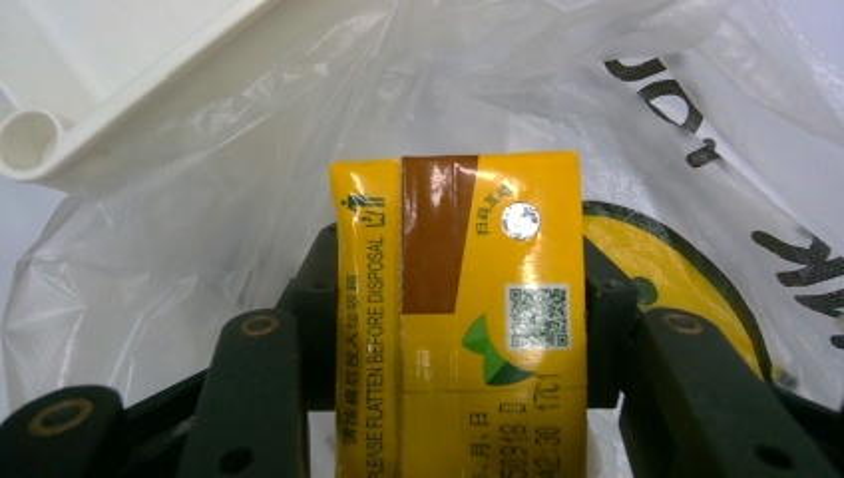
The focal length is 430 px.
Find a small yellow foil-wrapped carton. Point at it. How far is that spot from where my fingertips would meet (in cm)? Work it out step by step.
Where the fingertips would meet: pixel (455, 264), depth ≈ 11.2 cm
Small yellow foil-wrapped carton: pixel (460, 321), depth ≈ 7.4 cm
Forward = object depth − fingertip depth = 7.4 − 11.2 = -3.8 cm
Right of the fingertips ≈ -0.2 cm
Down from the fingertips ≈ 0.8 cm
Total distance = √(forward² + right² + down²) = √((-3.8)² + (-0.2)² + 0.8²) = 3.9 cm
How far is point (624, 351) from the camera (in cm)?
7.6
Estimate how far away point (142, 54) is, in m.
0.196
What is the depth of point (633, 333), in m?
0.075
